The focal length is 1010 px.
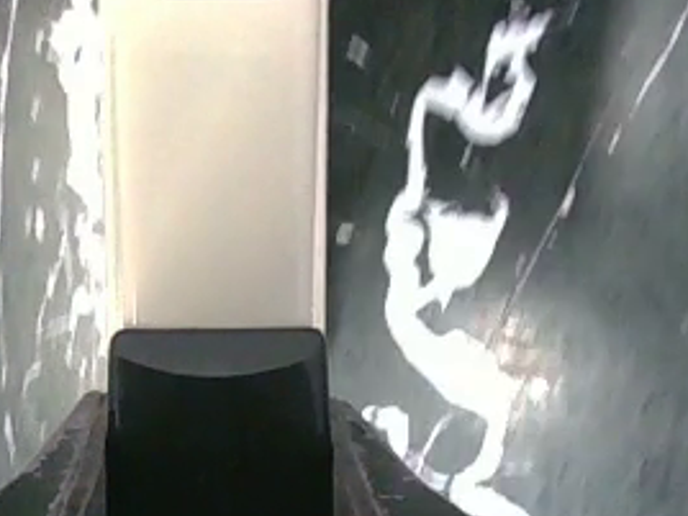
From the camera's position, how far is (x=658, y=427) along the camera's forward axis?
0.698ft

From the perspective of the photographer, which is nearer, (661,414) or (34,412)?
(661,414)

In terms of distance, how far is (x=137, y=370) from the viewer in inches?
4.51

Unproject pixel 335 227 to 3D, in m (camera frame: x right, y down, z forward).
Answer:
(-0.002, -0.006, 0.208)

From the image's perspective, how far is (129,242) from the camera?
11.6 centimetres

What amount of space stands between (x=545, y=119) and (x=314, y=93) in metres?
0.088

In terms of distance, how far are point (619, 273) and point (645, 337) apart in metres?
0.015

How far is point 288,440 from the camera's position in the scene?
0.391ft

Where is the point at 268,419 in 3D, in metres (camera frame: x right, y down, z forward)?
(-0.009, 0.019, 0.118)

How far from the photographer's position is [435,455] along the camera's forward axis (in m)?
0.222

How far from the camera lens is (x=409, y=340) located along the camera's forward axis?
0.214 m

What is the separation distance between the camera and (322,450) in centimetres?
12.3

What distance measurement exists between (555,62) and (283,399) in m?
0.102

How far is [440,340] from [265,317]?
9.7cm

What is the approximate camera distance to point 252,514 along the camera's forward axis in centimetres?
12.0

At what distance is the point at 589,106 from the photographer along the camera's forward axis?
0.635ft

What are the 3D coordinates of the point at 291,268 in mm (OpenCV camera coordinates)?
(-6, 1, 120)

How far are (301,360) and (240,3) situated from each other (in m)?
0.041

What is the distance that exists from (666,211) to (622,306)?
21 mm
